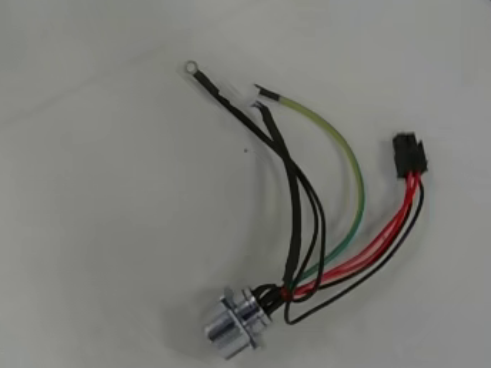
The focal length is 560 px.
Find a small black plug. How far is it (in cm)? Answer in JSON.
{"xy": [408, 154], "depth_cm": 33.6}
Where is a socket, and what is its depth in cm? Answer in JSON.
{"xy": [233, 327], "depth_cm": 28.9}
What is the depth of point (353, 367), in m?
0.297
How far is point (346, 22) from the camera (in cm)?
37.8
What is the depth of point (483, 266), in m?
0.322
